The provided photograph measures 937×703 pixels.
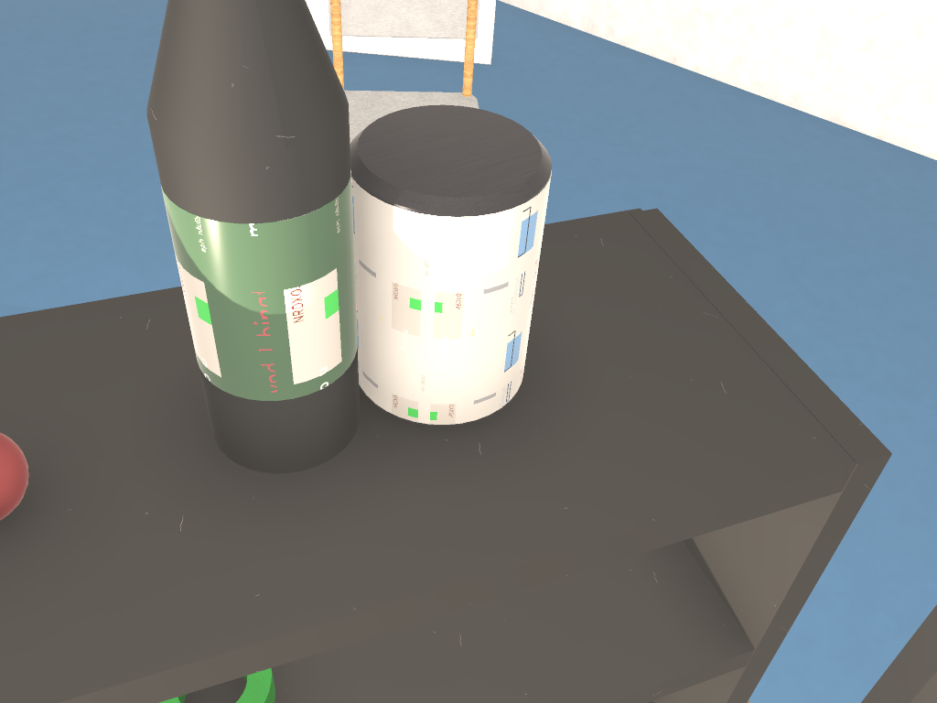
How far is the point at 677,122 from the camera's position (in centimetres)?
355.0

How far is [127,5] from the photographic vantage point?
4.122m

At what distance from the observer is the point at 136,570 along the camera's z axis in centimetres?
29.8

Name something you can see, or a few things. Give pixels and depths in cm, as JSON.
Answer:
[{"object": "can", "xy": [446, 259], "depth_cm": 29.6}]

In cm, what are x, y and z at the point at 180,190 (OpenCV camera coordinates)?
(-8.5, -4.8, 25.6)

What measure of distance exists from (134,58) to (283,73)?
3.908 m

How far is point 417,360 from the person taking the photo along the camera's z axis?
0.328 metres

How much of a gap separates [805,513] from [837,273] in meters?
2.663

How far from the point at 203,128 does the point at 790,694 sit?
1810mm

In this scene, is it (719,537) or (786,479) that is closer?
(786,479)

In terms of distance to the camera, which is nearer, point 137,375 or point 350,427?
point 350,427

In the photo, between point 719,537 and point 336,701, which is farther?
point 719,537

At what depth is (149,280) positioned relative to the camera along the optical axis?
2.580 m

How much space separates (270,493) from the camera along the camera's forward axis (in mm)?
326

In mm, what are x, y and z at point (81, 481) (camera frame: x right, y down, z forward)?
(-146, 49, 325)

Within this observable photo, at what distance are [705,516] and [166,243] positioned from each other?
263.4 centimetres

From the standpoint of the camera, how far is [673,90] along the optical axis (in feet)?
12.386

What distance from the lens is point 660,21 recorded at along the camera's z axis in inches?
154.40
